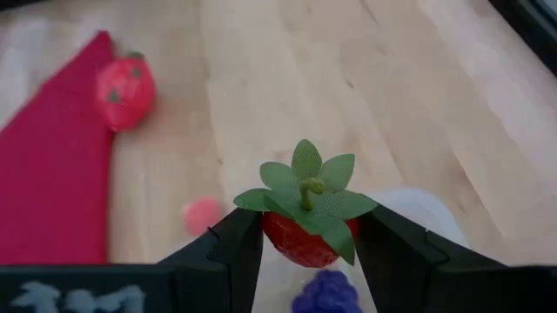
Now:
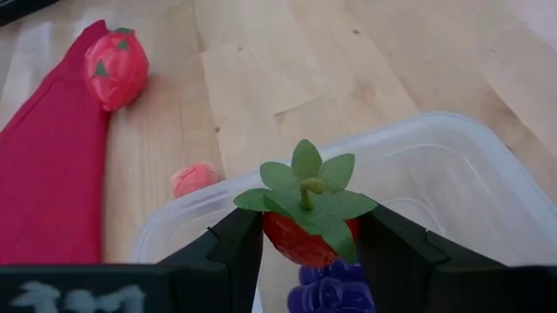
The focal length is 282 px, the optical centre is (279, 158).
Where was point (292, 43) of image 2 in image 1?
[293, 86]
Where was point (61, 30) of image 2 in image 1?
[59, 31]
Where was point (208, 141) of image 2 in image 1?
[211, 171]
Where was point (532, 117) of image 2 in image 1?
[480, 184]
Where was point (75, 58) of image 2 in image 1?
[77, 67]
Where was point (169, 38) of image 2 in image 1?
[174, 60]
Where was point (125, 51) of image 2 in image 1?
[137, 78]
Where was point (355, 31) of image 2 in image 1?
[349, 84]
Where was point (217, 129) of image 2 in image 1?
[220, 161]
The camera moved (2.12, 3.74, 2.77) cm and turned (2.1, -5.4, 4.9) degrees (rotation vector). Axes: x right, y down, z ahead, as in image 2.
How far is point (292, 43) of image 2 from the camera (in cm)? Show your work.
In image 1: (293, 86)
Lens distortion: small
With the camera's turn undone = (293, 86) rotated by (-2.1, 5.4, -4.9) degrees = (314, 94)
Disparity in y = 94 − 43 = 51 px
Pixels from centre = 94 − 158 = -64 px
Depth = (focal length × move down − pixels from centre × move ahead) ÷ disparity = (282 × 3.74 − (-64) × 2.77) ÷ 51 = (1054.68 − (-177.28)) ÷ 51 = 1231.96 ÷ 51 = 24.2 cm
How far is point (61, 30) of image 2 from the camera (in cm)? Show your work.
In image 1: (59, 31)
Lens distortion: small
With the camera's turn undone = (59, 31) rotated by (-2.1, 5.4, -4.9) degrees = (93, 68)
Disparity in y = 68 − 30 = 38 px
Pixels from centre = 68 − 158 = -90 px
Depth = (focal length × move down − pixels from centre × move ahead) ÷ disparity = (282 × 3.74 − (-90) × 2.77) ÷ 38 = (1054.68 − (-249.3)) ÷ 38 = 1303.98 ÷ 38 = 34.3 cm
